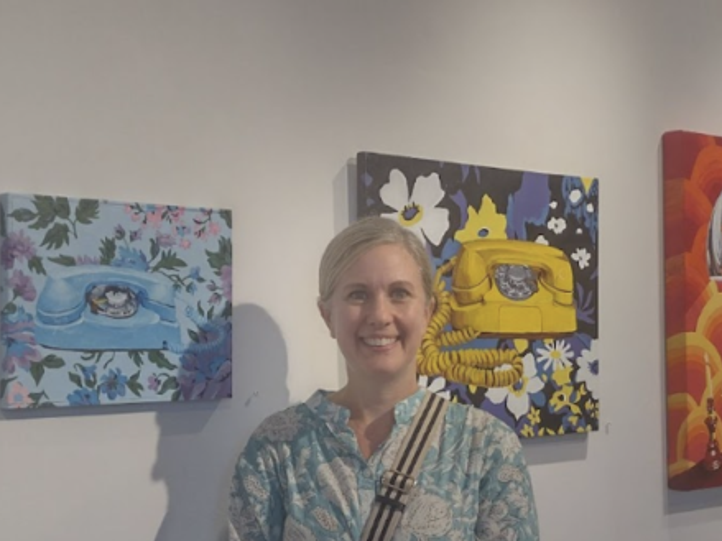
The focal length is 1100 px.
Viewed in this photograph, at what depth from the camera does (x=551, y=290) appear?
2213 millimetres

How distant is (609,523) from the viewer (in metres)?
2.35

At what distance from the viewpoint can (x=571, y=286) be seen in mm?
2249

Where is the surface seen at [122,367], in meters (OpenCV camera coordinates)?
(-0.37, 0.15, 1.72)

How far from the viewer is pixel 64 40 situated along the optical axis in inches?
67.4

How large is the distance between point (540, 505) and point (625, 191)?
72 centimetres

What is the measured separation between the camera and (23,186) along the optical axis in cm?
166

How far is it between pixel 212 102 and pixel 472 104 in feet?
1.91

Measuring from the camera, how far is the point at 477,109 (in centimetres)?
220

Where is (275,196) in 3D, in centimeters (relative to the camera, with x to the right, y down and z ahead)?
(-15, -13, 192)

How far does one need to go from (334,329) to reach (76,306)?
40 cm

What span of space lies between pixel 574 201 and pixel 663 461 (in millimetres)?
650

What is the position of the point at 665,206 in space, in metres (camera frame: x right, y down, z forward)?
(0.69, -0.15, 2.50)

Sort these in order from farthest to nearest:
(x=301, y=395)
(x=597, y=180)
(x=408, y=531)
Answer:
(x=597, y=180) > (x=301, y=395) > (x=408, y=531)

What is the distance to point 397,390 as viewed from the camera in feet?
5.73

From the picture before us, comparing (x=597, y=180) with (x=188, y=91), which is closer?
(x=188, y=91)

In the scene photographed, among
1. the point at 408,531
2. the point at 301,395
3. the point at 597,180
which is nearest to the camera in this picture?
the point at 408,531

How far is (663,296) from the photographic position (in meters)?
2.49

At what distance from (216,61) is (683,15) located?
4.06 ft

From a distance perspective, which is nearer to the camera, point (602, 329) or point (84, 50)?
point (84, 50)

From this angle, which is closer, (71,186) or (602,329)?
(71,186)

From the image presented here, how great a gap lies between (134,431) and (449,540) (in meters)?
0.52

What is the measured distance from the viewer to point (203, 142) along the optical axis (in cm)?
184
